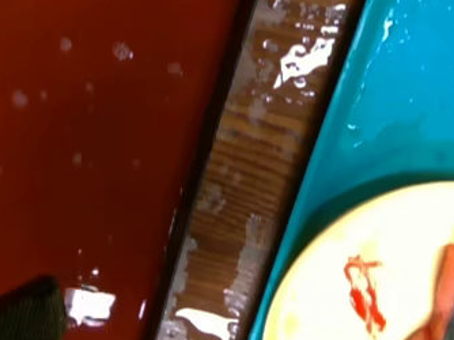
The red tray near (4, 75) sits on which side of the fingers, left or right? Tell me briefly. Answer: Left, no doubt.
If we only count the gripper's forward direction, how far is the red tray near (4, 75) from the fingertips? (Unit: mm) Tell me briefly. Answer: 130 millimetres more.
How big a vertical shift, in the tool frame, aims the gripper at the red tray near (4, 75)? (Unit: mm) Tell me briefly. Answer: Move 10 millimetres up.
